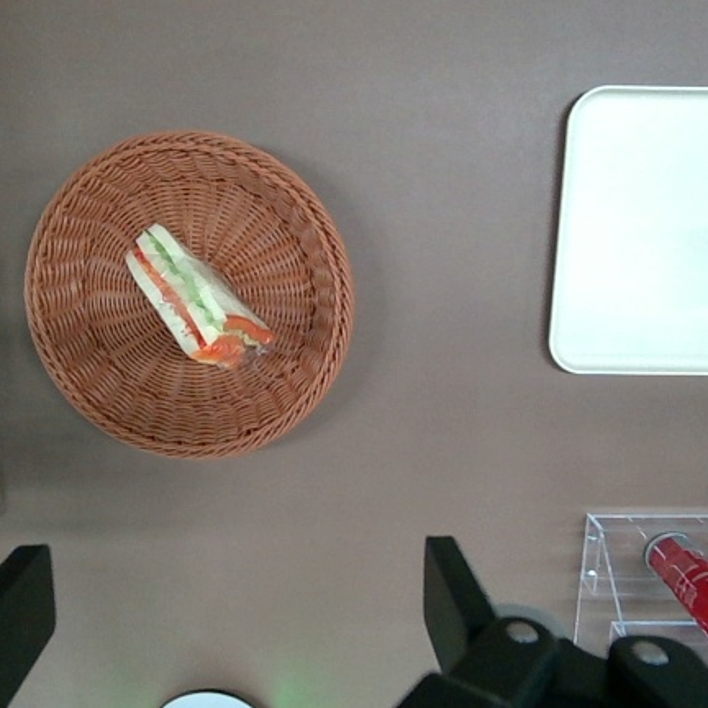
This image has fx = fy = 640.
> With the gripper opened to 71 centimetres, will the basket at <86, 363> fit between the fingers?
Yes.
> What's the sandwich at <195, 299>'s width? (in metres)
I'd estimate 0.059 metres.
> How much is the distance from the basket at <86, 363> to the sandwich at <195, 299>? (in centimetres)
14.4 centimetres
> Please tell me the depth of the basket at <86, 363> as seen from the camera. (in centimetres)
59.0 centimetres from the camera.
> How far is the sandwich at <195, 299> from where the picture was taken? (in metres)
Roughly 0.525 metres.
